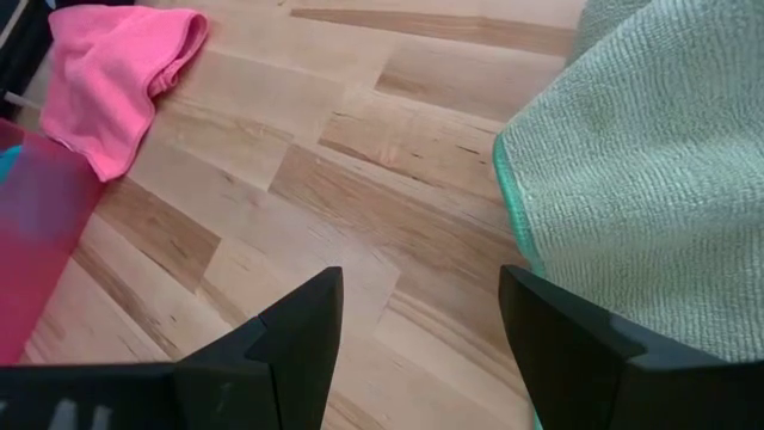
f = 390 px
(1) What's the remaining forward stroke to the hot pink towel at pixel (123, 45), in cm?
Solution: 29.3
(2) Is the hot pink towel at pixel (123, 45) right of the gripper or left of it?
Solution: left
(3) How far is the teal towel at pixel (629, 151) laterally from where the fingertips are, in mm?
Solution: right: 80
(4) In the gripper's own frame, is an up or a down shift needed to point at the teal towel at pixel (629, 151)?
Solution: up
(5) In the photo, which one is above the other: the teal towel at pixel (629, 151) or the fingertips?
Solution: the teal towel at pixel (629, 151)
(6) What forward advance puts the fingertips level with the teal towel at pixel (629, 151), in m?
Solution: 0.048
